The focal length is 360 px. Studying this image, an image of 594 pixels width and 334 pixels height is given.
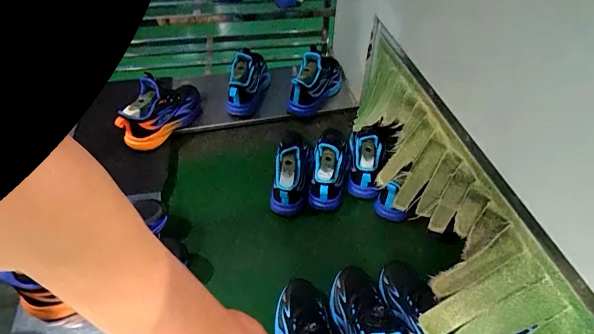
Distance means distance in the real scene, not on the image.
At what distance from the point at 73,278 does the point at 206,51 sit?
53.24 inches

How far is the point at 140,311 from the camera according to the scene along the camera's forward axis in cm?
24.9

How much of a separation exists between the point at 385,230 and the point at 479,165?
26.3 cm

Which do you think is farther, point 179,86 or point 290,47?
point 290,47

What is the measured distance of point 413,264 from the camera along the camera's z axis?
69.1cm

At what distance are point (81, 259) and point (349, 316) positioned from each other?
48.7 cm

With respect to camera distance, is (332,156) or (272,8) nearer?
(332,156)

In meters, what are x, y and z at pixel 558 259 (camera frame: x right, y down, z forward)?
(0.327, 0.116, 0.451)

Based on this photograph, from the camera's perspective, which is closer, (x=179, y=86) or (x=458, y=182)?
(x=458, y=182)

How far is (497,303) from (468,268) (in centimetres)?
7.1

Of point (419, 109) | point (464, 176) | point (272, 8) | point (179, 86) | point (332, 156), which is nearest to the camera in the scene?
point (464, 176)

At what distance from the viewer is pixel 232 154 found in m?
0.908

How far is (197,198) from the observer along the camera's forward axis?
35.55 inches

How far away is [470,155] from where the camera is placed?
0.584m

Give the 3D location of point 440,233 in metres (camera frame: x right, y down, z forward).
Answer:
(0.279, 0.130, 0.700)

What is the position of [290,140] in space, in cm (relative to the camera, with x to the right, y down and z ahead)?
(-1.7, -6.6, 91.5)

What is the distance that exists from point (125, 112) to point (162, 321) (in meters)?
0.659

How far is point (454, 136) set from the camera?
0.614 metres

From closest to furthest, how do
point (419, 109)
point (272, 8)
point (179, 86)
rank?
point (419, 109)
point (179, 86)
point (272, 8)

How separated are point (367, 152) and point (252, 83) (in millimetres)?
401

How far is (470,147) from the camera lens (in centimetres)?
58.2

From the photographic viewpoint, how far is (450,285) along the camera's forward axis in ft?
1.821

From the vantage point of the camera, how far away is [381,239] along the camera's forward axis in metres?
0.758
